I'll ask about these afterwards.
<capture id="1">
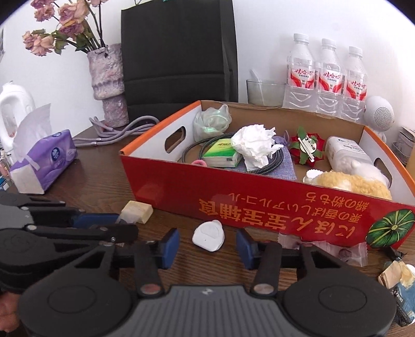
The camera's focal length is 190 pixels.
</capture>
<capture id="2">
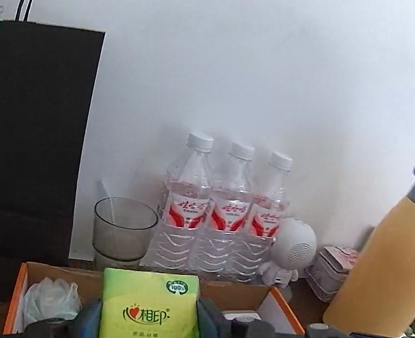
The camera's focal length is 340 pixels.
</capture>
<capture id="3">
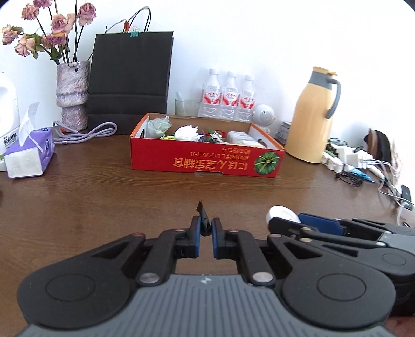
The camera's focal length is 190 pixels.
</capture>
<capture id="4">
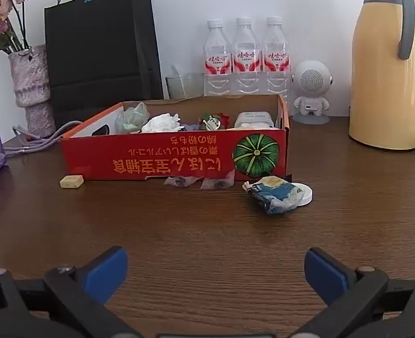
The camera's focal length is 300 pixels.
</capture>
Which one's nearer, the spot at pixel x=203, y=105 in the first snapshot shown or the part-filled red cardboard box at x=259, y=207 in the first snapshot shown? The part-filled red cardboard box at x=259, y=207 in the first snapshot shown
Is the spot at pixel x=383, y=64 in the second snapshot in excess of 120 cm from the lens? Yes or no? No
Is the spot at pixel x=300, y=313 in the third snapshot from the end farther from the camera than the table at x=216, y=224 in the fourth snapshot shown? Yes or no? Yes
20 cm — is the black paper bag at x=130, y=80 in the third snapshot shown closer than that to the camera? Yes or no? No
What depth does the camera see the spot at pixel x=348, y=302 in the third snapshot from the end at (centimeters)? ~46.5 cm
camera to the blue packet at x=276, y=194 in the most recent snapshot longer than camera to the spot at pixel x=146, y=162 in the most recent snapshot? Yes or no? No
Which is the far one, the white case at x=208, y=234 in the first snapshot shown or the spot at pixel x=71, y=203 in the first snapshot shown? The spot at pixel x=71, y=203 in the first snapshot shown
